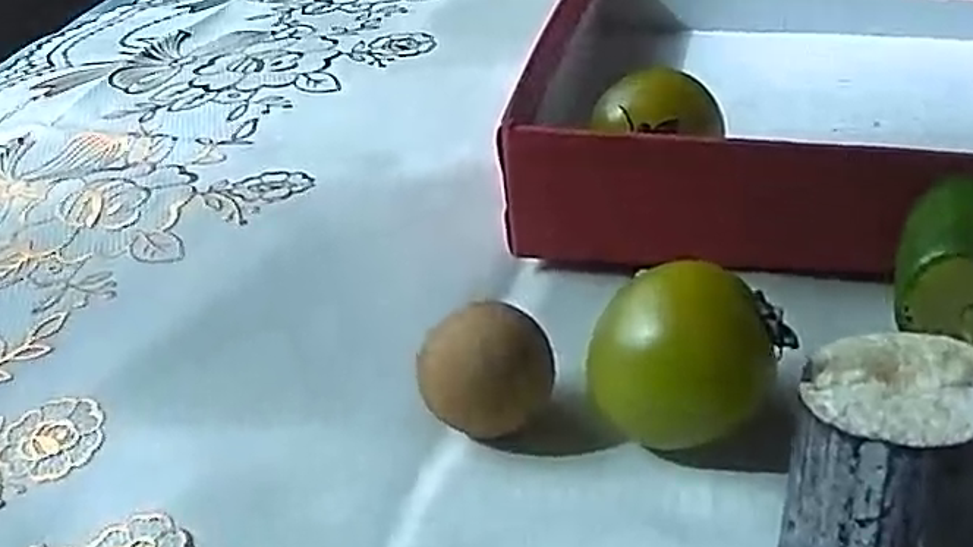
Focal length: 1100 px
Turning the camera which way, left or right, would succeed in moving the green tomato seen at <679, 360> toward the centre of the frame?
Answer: right
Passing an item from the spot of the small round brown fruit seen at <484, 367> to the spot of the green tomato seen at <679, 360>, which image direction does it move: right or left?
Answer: right
